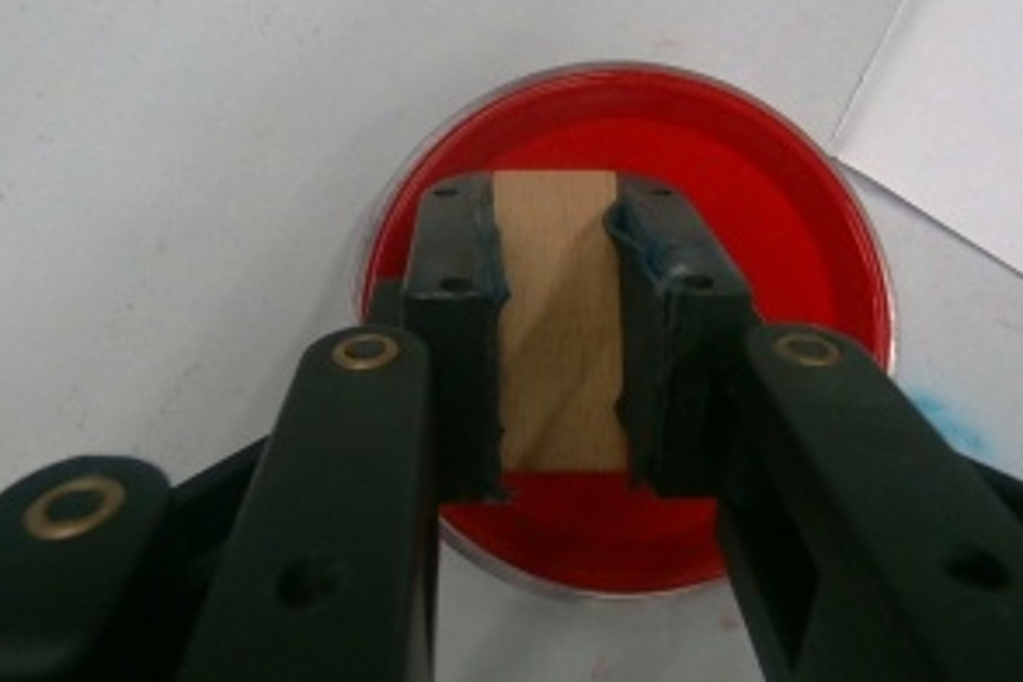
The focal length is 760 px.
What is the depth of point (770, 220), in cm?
11.2
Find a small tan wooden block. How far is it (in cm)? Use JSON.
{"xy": [561, 314], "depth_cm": 9.8}
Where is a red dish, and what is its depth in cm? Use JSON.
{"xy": [586, 534], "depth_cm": 10.6}
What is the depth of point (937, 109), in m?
0.13
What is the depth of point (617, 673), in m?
0.11
